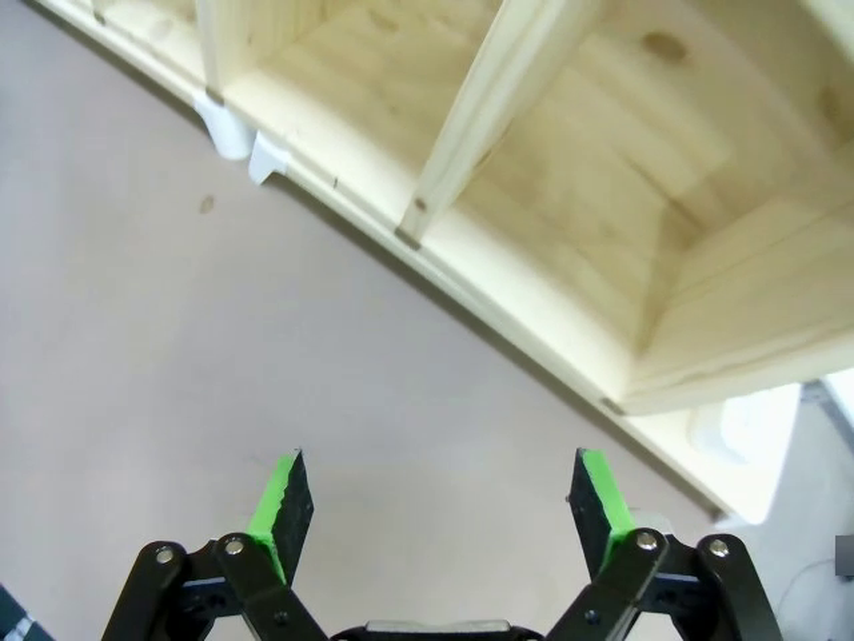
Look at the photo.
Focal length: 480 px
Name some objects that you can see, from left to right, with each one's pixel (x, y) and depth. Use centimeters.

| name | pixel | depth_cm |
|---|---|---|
| white plastic bracket | [232, 139] | 34.6 |
| white plastic bracket | [267, 158] | 33.2 |
| light wooden shelf | [651, 200] | 37.2 |

